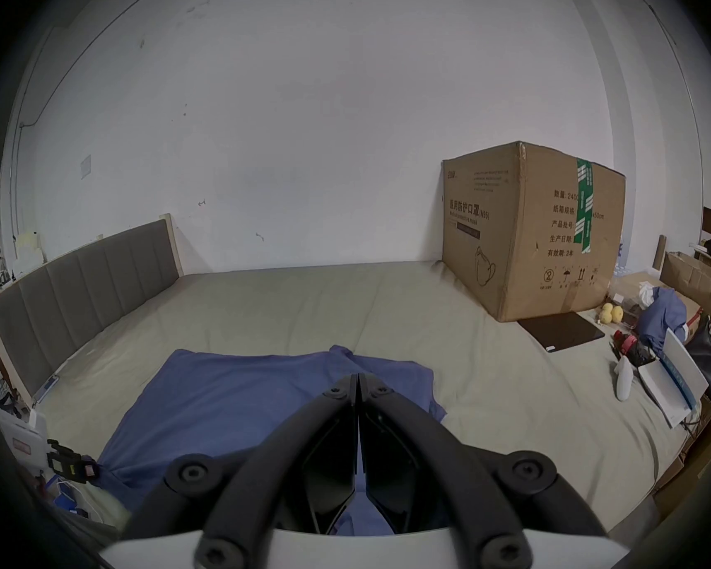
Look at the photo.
[request] What is the depth value of the point at (x=453, y=239)?
[reply] 94.9 centimetres
[request] If I drew a straight line from the point at (x=453, y=239) to the point at (x=373, y=75), how long would it be?
[reply] 85.6 centimetres
[request] What's the camera depth reading for the point at (x=439, y=148)?
[reply] 93.2 centimetres
[request] Is the point at (x=239, y=418) farther from the camera than the point at (x=373, y=75)?
[reply] No
[request] The point at (x=534, y=423) or the point at (x=453, y=270), which one's closer?
[reply] The point at (x=534, y=423)
[request] In this image, is the point at (x=220, y=104) over 40 centimetres away from the camera?
[reply] Yes
[request] Estimate the distance that separates the point at (x=220, y=104) and the point at (x=239, y=418).
[reply] 134.3 centimetres
